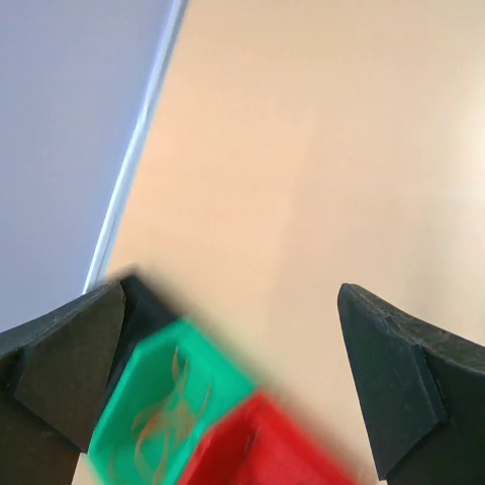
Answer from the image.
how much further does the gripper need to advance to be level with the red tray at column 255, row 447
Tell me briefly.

Approximately 0.4 inches.

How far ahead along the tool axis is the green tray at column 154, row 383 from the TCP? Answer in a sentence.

I'd say 3.1 inches.

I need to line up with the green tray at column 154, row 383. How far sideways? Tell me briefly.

Maybe 3.8 inches left.

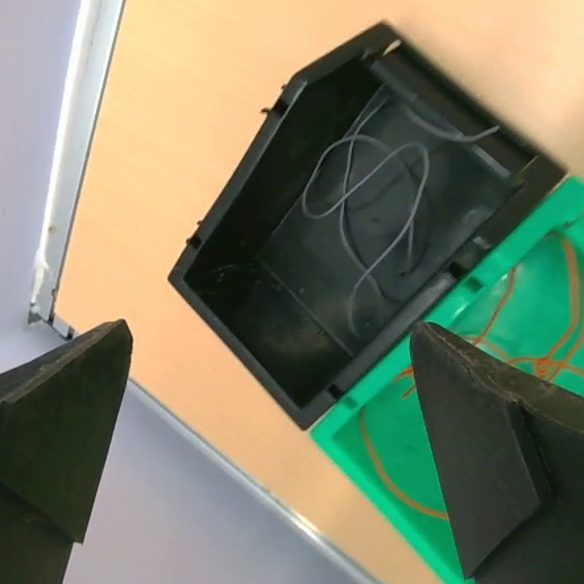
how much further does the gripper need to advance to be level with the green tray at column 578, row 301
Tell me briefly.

Approximately 3.1 inches.

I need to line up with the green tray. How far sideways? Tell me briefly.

Maybe 6.3 inches right.

